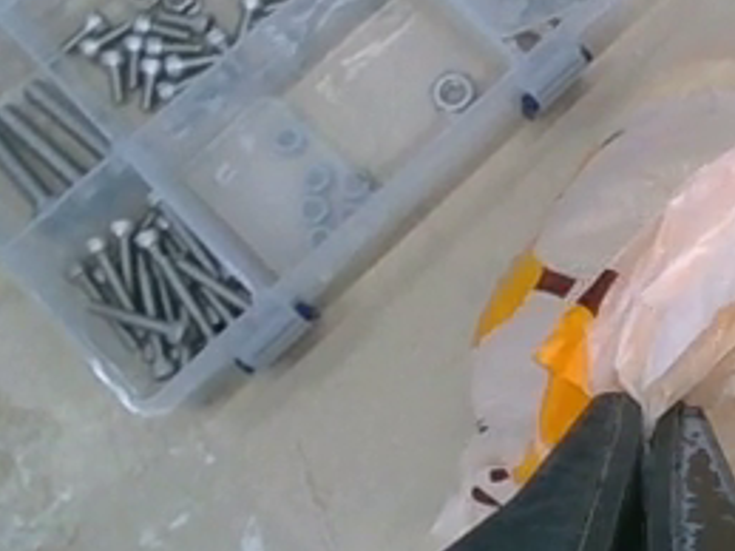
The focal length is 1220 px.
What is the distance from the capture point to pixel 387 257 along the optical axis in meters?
0.41

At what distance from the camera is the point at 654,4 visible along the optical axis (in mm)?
404

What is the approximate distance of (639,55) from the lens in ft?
1.32

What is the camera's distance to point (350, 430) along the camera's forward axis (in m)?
0.40

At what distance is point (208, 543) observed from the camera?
1.338ft

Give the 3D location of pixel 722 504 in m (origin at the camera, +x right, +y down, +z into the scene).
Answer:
(0.031, 0.021, 0.106)

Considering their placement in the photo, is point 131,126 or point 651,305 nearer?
point 651,305

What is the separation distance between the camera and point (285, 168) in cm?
42.0

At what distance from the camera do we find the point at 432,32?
41.7 cm

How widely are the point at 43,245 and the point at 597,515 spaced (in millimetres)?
344

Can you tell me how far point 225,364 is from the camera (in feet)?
1.29

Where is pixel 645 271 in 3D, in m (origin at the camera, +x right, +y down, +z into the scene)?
(0.032, 0.000, 0.141)

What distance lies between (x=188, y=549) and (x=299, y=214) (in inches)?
4.30

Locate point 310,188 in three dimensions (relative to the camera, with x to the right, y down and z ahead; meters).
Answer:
(-0.016, -0.028, 0.416)

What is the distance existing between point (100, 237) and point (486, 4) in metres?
0.14

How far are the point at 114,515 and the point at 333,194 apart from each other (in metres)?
0.12

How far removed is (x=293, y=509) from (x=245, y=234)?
0.09 meters

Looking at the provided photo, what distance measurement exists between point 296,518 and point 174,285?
0.268 feet

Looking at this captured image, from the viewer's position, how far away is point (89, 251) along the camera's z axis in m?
0.42
